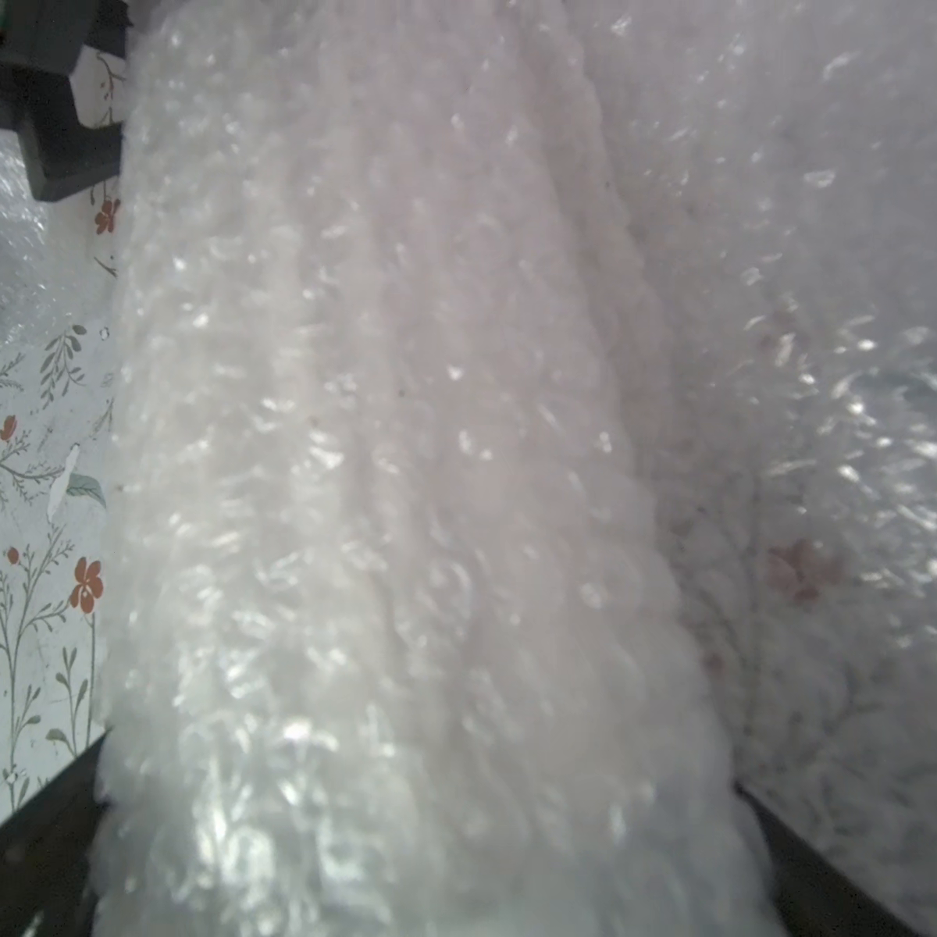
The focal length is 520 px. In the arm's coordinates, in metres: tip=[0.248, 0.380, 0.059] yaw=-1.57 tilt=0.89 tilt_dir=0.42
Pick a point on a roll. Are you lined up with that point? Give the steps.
Roll: pixel (381, 486)
Going straight down, the gripper lands at: (470, 729)
Error right in the image ≈ 0.020 m, ignoring height (the point only appears left of the landing spot because of the viewpoint)
Error up in the image ≈ 0.034 m
Image right, in the arm's axes = (cos(yaw), sin(yaw)) = (cos(-1.57), sin(-1.57)) = (0.001, -1.000)
Image up, in the arm's axes = (-sin(yaw), cos(yaw)) = (1.000, 0.001)
Move = error right × image right + error up × image up = 0.020 × (0.001, -1.000) + 0.034 × (1.000, 0.001) = (0.034, -0.020) m
New position = tip + move = (0.248, 0.380) + (0.034, -0.020) = (0.282, 0.360) m
Length of the move = √(0.034² + (-0.020)²) = 0.039 m
Lined up (within 0.02 m)? 0.039 ≥ 0.02, so no
